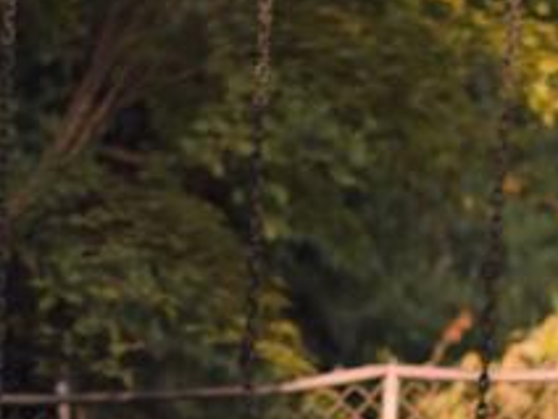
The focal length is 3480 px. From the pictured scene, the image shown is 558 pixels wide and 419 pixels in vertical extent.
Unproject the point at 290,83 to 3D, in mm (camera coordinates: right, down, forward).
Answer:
(50, -528, 14594)

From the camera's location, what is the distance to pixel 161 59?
15.0 meters

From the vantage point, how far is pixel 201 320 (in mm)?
15749

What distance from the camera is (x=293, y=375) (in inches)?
636

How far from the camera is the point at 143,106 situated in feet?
57.2

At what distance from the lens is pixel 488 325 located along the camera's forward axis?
26.3 ft

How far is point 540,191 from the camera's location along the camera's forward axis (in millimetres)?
17629

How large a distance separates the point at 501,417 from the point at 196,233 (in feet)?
5.74

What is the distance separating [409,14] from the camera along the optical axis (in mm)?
14762

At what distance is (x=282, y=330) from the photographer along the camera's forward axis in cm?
1593

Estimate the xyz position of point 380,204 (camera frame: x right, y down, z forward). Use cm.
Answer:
(61, -3, 2111)

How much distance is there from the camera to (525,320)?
79.7ft

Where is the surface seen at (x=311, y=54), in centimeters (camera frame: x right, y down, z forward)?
(14, -65, 1456)
